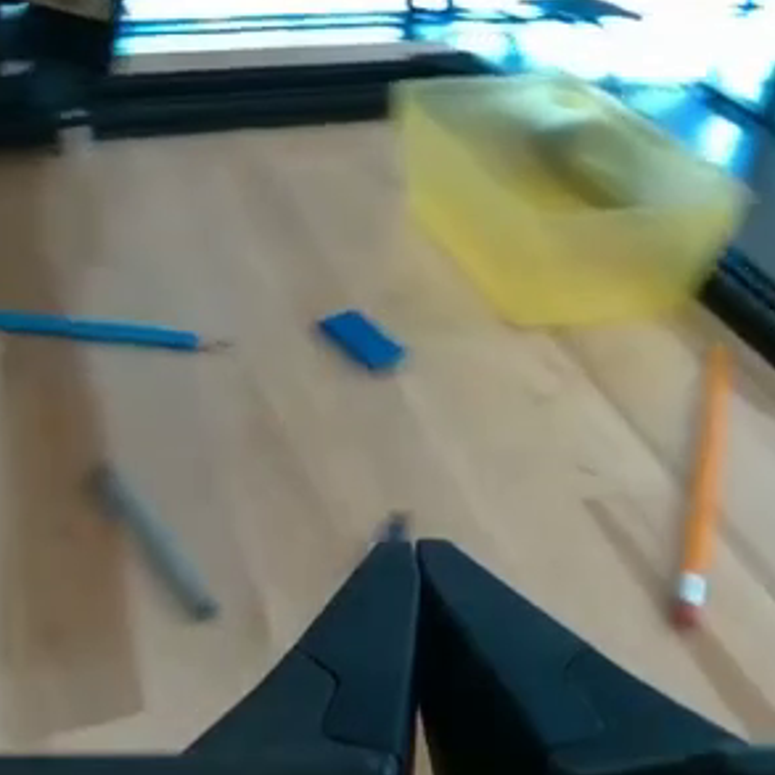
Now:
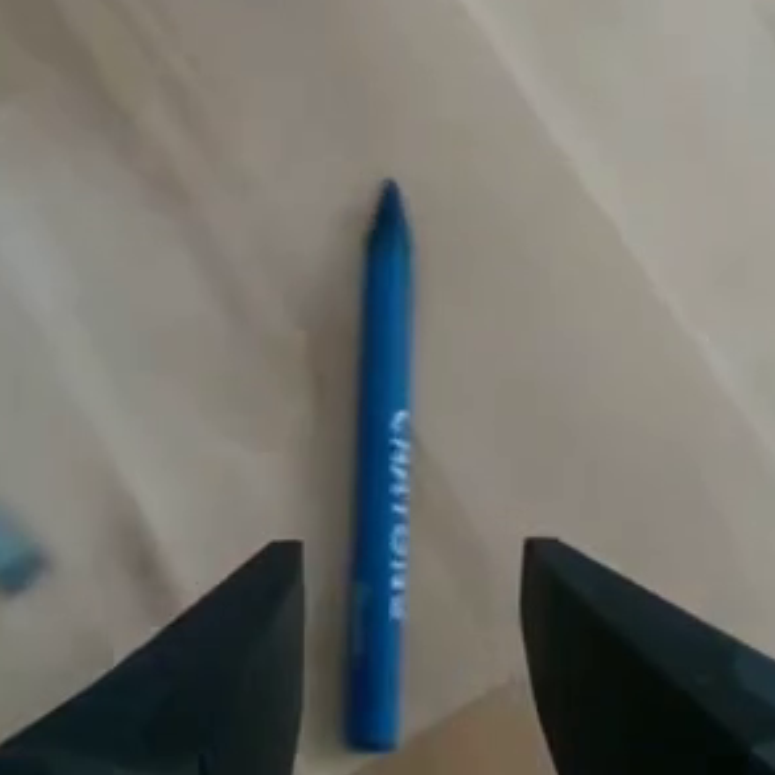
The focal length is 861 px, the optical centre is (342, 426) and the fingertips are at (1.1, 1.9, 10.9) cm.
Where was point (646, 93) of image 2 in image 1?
[522, 508]
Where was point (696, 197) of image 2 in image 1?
[536, 546]
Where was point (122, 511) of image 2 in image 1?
[254, 598]
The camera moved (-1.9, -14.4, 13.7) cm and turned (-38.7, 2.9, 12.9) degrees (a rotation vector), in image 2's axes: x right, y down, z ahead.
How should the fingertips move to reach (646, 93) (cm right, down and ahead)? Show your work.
Same point in image 1: (522, 508)
Lens distortion: small
Corrected for the turn = (522, 508) rotated by (38.7, -2.9, -12.9) degrees = (448, -181)
Parallax in y = -181 - 93 = -274 px
Pixels from centre = -181 - 426 = -607 px
Depth = (focal length × move down - pixels from centre × move ahead) / parallax = (861 × (-14.4) - (-607) × 13.7) / (-274) = (-12398.4 - (-8315.9)) / (-274) = -4082.5 / (-274) = 14.9 cm
Right of the camera = (x - centre x) × depth / focal length = (646 - 342) × 14.9 / 861 = 5.3 cm
Down from the camera = (y - centre y) × depth / focal length = (93 - 426) × 14.9 / 861 = -5.8 cm
Offset = (right, down, depth) - fingertips = (5.3, -5.8, 14.9) - (1.1, 1.9, 10.9) = (4.2, -7.7, 4.0) cm
Between the fingers? no
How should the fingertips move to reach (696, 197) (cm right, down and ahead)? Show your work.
Same point in image 1: (536, 546)
Lens distortion: small
Corrected for the turn = (536, 546) rotated by (38.7, -2.9, -12.9) degrees = (469, -133)
Parallax in y = -133 - 197 = -330 px
Pixels from centre = -133 - 426 = -559 px
Depth = (focal length × move down - pixels from centre × move ahead) / parallax = (861 × (-14.4) - (-559) × 13.7) / (-330) = (-12398.4 - (-7658.3)) / (-330) = -4740.1 / (-330) = 14.4 cm
Right of the camera = (x - centre x) × depth / focal length = (696 - 342) × 14.4 / 861 = 5.9 cm
Down from the camera = (y - centre y) × depth / focal length = (197 - 426) × 14.4 / 861 = -3.8 cm
Offset = (right, down, depth) - fingertips = (5.9, -3.8, 14.4) - (1.1, 1.9, 10.9) = (4.8, -5.7, 3.5) cm
Between the fingers? no
